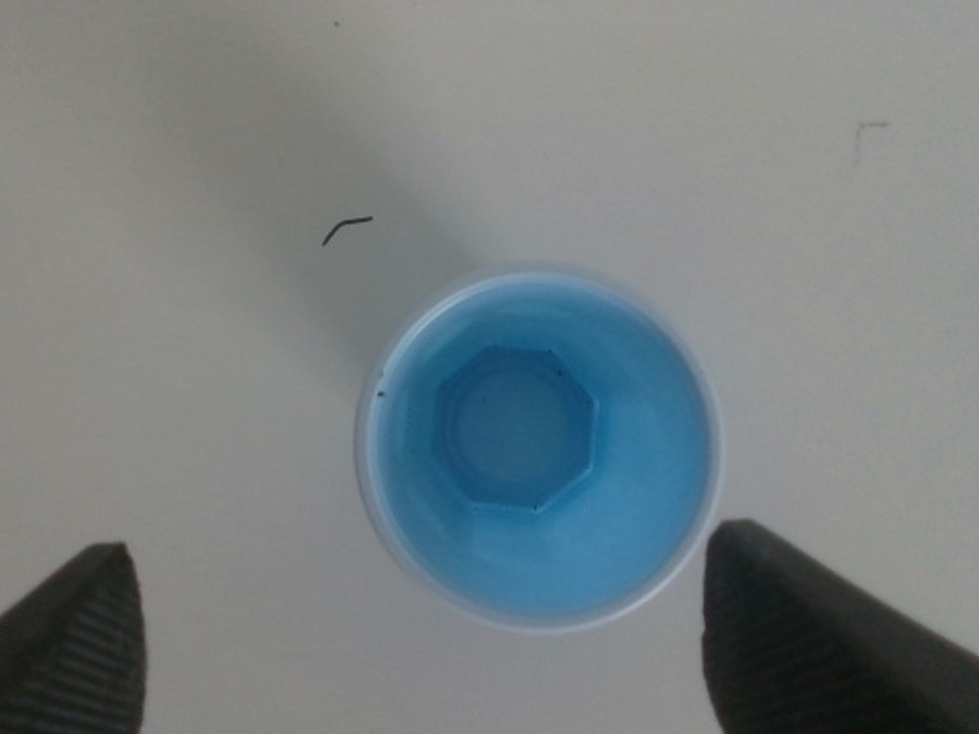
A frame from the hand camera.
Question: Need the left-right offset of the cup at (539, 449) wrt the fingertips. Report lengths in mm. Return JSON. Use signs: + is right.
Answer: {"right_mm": 34}

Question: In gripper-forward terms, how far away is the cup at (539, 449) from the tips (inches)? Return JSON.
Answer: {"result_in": 4.9}

